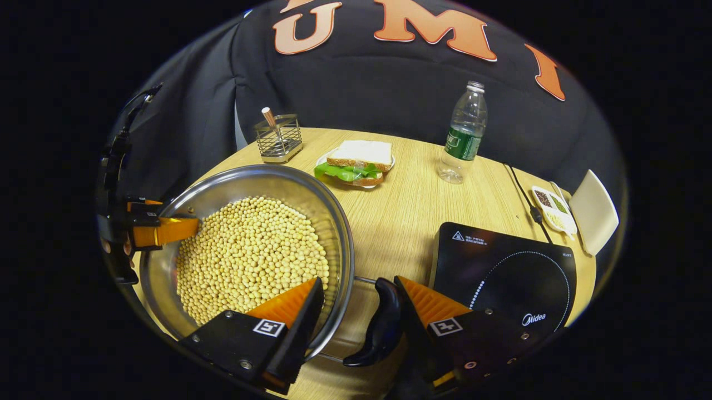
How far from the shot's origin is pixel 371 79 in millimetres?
407

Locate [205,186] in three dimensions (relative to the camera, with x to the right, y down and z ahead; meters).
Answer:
(-0.215, -0.028, 0.182)

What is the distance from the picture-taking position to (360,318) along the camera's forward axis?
0.487ft

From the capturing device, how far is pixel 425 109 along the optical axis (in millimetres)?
431

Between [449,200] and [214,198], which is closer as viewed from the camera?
[214,198]

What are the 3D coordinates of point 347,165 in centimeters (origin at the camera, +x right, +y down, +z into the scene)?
(-1.7, -7.3, 28.9)

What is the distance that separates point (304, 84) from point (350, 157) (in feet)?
1.493

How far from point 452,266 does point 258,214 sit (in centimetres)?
23.7

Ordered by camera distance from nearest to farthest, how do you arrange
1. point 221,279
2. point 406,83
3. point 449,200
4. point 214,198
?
point 221,279
point 214,198
point 449,200
point 406,83

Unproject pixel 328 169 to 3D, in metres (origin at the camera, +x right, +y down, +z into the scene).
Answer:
(-0.048, -0.066, 0.287)

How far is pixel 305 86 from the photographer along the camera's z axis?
471 mm

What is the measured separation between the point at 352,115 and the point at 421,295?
0.595m

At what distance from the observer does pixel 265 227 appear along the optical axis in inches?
7.98

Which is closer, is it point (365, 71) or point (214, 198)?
point (214, 198)

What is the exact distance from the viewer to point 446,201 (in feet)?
0.910

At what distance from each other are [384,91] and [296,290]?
56.7 cm

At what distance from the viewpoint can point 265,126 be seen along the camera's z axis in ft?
0.996

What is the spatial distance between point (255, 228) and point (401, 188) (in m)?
0.242

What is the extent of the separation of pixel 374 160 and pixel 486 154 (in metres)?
0.434

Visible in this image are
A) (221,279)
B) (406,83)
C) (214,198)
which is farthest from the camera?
(406,83)

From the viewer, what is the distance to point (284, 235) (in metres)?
0.198

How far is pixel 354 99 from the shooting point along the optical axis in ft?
1.567
